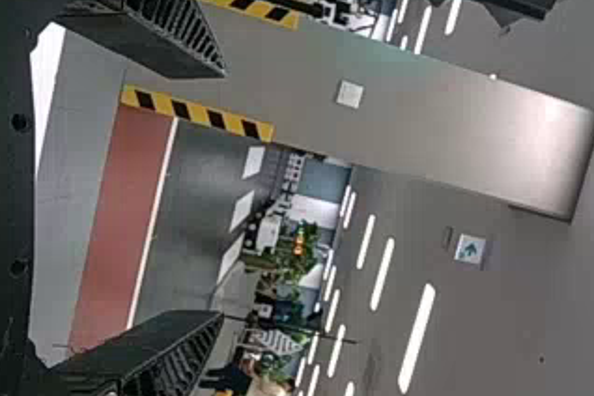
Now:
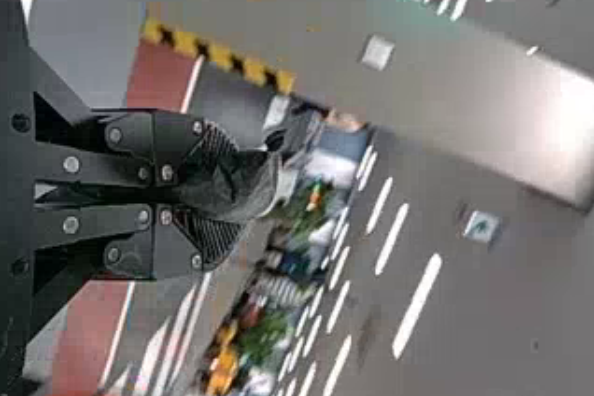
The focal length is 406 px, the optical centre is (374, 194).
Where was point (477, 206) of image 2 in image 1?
[462, 230]
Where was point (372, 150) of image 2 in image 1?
[351, 190]
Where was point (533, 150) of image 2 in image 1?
[509, 169]
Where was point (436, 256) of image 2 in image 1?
[429, 287]
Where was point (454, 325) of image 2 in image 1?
[457, 352]
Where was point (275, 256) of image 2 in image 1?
[266, 307]
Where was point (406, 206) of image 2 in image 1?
[392, 239]
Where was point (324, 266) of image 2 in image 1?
[317, 309]
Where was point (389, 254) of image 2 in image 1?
[382, 288]
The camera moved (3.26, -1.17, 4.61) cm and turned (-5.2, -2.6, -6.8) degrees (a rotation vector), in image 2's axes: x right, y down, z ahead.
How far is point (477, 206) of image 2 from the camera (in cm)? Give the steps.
Same point in image 1: (462, 230)
Lens distortion: small
Without the rotation = (462, 230) rotated by (5.2, 2.6, 6.8) degrees = (478, 205)
Shift in x = 478 − 477 = 1 px, too small to triangulate
Estimated depth ≈ 379.4 cm
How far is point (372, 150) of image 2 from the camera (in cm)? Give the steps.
Same point in image 1: (351, 190)
Lens distortion: small
Without the rotation = (351, 190) rotated by (5.2, 2.6, 6.8) degrees = (372, 152)
Shift in y = 152 − 150 = 2 px, too small to triangulate
Estimated depth ≈ 720.7 cm
